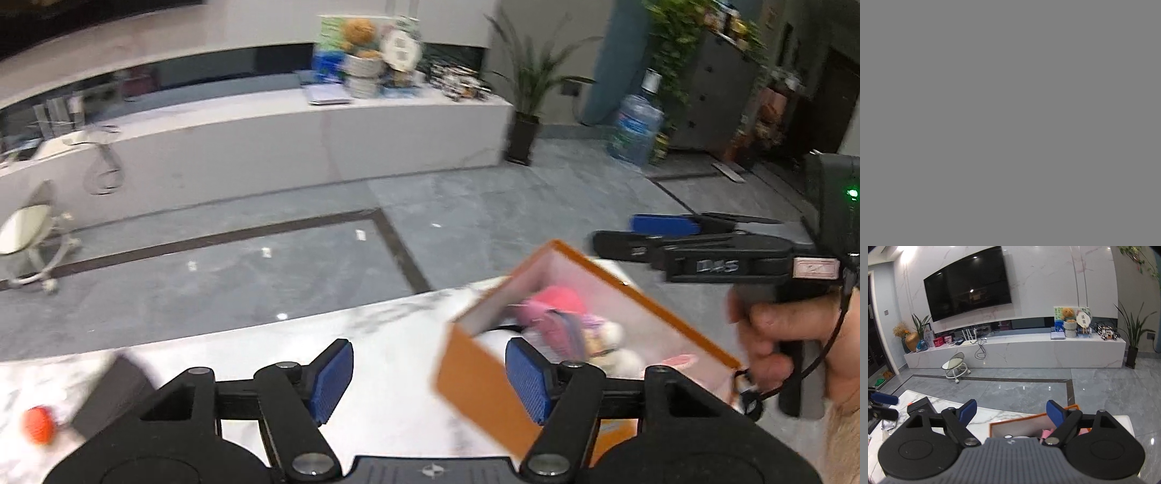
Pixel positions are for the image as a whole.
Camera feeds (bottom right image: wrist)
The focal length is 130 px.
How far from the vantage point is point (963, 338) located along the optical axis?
1780 millimetres

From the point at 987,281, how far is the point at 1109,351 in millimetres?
1477

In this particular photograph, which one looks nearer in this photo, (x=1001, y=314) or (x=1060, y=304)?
(x=1060, y=304)

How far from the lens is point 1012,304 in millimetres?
1437

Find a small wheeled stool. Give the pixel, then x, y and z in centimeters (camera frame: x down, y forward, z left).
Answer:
[956,366], at (-2.7, 147.2, 61.9)

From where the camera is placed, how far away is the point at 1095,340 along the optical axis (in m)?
1.139

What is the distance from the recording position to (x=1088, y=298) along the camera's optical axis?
1154 mm

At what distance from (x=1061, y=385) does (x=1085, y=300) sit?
928 millimetres

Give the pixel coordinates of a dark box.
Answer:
[921, 407]

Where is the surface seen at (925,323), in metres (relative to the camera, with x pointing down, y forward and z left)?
(-0.770, 1.887, 1.428)

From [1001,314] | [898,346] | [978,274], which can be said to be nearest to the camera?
[978,274]

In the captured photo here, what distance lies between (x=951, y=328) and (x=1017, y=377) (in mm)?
1246

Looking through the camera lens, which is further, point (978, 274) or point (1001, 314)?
point (1001, 314)

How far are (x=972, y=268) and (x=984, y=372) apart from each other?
124.6 cm

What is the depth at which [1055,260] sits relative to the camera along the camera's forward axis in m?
1.043

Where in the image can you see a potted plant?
[1132, 348]

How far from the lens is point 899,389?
1.655 meters

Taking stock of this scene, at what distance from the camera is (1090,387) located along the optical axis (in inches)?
40.78

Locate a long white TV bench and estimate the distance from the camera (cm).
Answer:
(1014, 352), 145.2 cm

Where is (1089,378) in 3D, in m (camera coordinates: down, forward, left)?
(0.079, 1.146, -0.728)

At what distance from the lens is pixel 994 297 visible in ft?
4.433
